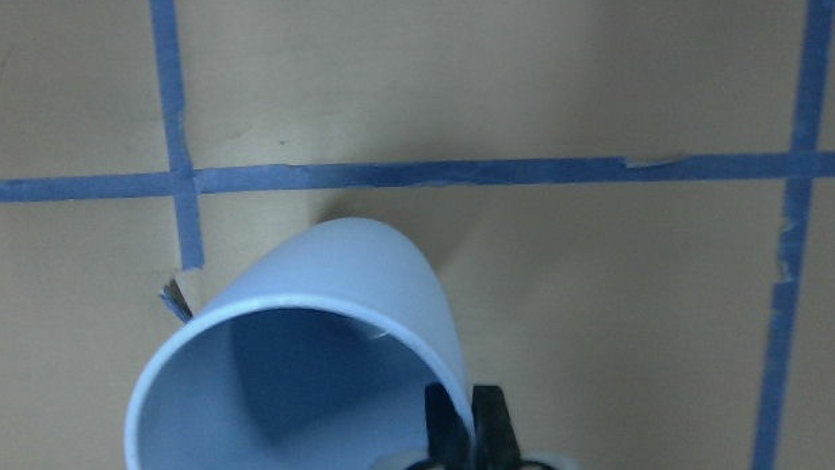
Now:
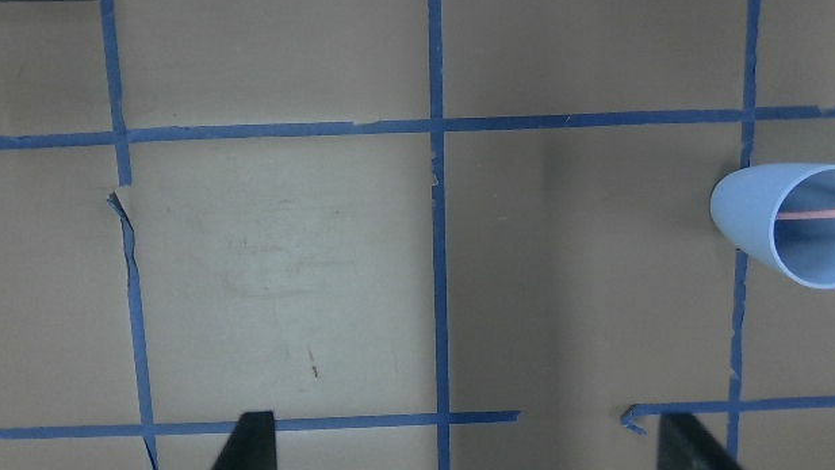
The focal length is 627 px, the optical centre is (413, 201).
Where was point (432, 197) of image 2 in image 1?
[772, 305]
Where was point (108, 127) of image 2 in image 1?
[162, 166]
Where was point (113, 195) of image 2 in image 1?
[171, 287]
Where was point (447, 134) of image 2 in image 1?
[816, 183]
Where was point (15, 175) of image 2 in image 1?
[6, 246]
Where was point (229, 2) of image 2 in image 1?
out of view
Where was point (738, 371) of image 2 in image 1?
out of view
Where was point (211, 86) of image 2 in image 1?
[350, 87]
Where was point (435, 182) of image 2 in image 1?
[784, 276]
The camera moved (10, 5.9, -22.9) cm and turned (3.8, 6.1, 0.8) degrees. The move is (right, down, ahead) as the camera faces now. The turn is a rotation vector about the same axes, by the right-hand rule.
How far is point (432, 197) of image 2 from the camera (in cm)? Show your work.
Same point in image 1: (772, 305)
Lens distortion: small
Corrected for the turn = (772, 305) rotated by (-3.8, -6.1, -0.8) degrees = (694, 337)
Shift in x = 694 - 432 = 262 px
Pixels from centre = 694 - 413 = 281 px
Depth = (focal length × move right - pixels from centre × move ahead) / shift = (627 × 10 - 281 × (-22.9)) / 262 = (6270 - (-6434.9)) / 262 = 12704.9 / 262 = 48.5 cm
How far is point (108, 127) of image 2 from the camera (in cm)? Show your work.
Same point in image 1: (162, 166)
Lens distortion: small
Corrected for the turn = (162, 166) rotated by (-3.8, -6.1, -0.8) degrees = (81, 211)
Shift in y = 211 - 127 = 84 px
Pixels from centre = 211 - 201 = 10 px
Depth = (focal length × move down - pixels from centre × move ahead) / shift = (627 × 5.9 - 10 × (-22.9)) / 84 = (3699.3 - (-229)) / 84 = 3928.3 / 84 = 46.8 cm
